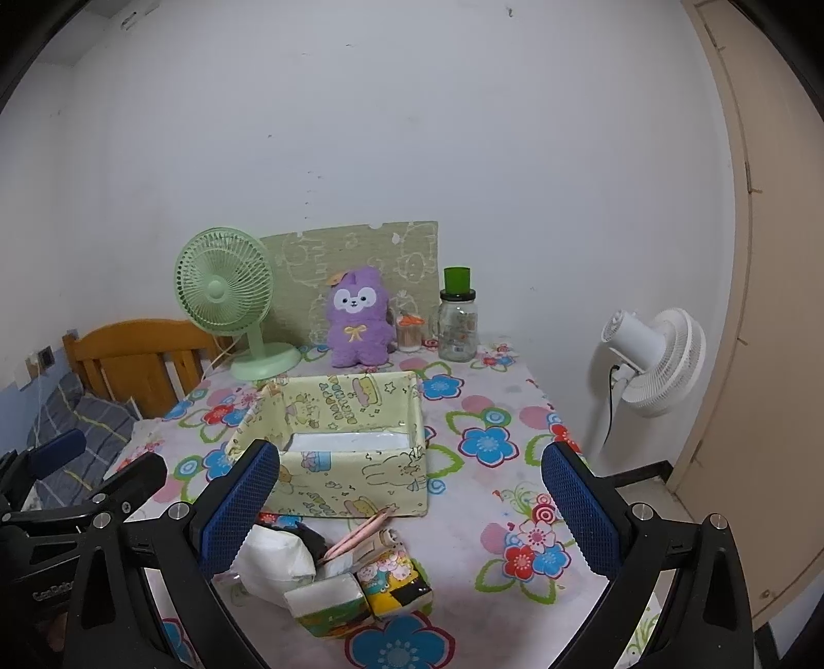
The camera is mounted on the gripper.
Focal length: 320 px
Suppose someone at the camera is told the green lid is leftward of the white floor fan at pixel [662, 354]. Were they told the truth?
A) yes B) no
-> A) yes
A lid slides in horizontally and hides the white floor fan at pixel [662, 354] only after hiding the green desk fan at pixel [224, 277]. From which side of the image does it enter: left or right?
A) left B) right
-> A) left
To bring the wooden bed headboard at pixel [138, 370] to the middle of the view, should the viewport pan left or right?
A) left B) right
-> A) left
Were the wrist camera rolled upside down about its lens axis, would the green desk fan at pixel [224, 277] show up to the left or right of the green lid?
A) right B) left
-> A) right
